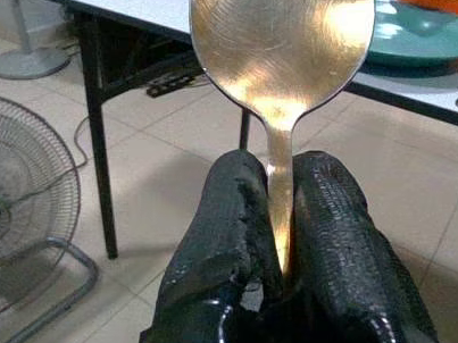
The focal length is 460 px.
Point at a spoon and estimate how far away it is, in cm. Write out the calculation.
Position in the image: (281, 9)
Opposite edges: (191, 36), (341, 90)
Size in pixels = √((341 - 191)² + (90 - 36)²) = 159 px
Actual size ≈ 4.1 cm
Distance from the camera = focal length × actual size / size in pixels = 460 × 4.1 / 159 = 11.9 cm
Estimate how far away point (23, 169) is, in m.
0.90
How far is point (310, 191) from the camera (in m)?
0.08
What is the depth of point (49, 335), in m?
0.97
